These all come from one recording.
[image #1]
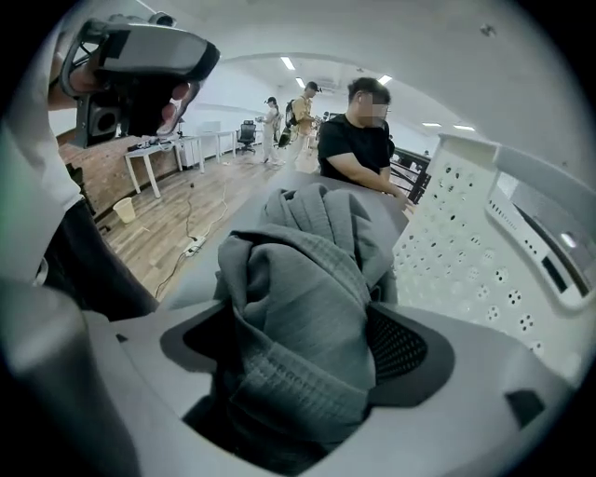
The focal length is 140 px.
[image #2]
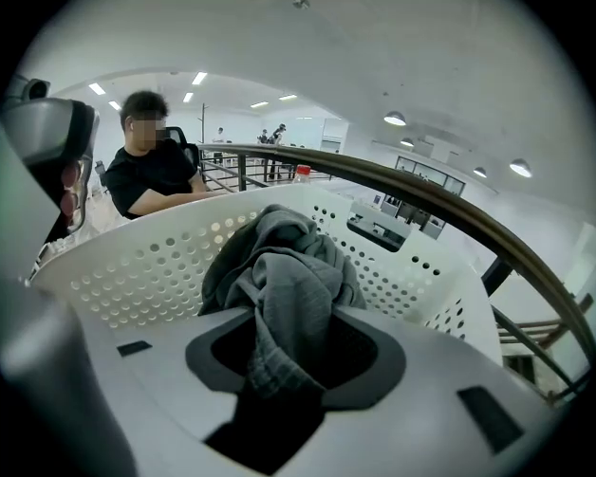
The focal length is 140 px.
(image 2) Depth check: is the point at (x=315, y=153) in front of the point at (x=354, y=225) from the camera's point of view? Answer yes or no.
No
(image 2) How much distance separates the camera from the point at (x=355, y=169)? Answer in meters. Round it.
The camera is 0.4 metres from the point at (x=355, y=169).
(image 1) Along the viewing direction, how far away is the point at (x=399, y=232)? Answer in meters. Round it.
The camera is 0.3 metres from the point at (x=399, y=232).
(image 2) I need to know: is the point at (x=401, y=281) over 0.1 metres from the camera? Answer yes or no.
Yes
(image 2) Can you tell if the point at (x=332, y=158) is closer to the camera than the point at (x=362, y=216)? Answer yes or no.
No
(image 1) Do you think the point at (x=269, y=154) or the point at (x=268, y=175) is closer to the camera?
The closer one is the point at (x=268, y=175).
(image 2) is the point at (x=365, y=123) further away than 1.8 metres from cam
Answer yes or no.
Yes
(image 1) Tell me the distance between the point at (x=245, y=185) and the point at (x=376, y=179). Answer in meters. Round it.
I get 2.1 metres.
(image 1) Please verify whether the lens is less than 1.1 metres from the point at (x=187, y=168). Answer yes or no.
No
